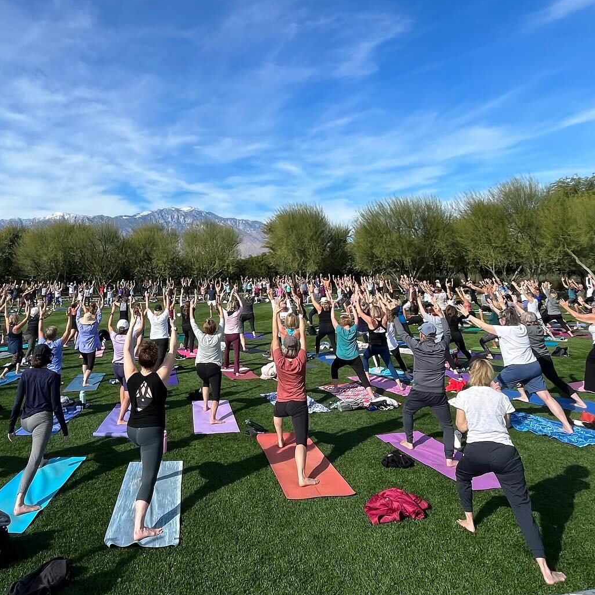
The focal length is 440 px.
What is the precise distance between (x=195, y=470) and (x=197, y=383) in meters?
5.60

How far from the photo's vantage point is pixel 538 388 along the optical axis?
27.7ft

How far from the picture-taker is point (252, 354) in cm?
1725

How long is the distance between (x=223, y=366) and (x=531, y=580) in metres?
11.2

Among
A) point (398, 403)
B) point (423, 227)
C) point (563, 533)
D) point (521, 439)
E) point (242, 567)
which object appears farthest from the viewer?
point (423, 227)

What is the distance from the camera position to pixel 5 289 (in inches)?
852

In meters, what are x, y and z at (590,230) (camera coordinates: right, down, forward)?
(23.26, -5.57, 37.53)

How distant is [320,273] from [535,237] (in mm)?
23628

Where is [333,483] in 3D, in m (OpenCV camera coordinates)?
(0.48, 2.65, 6.69)

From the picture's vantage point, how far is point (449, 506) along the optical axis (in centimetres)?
615

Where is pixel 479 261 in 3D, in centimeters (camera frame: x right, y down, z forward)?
(1802, -383, 4608)

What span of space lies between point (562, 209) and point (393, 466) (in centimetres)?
4066

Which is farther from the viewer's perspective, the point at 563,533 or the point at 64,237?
the point at 64,237

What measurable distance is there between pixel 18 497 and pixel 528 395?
10.3 metres

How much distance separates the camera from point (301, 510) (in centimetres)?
596

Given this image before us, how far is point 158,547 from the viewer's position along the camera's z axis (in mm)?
5020

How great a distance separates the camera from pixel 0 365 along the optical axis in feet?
48.8

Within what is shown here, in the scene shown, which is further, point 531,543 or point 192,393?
point 192,393

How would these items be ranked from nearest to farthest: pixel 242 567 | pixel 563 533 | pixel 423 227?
pixel 242 567
pixel 563 533
pixel 423 227

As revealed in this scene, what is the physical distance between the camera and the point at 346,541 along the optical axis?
5.34 metres

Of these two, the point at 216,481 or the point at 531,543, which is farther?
the point at 216,481

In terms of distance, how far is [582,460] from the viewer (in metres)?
7.61

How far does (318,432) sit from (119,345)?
4473 mm
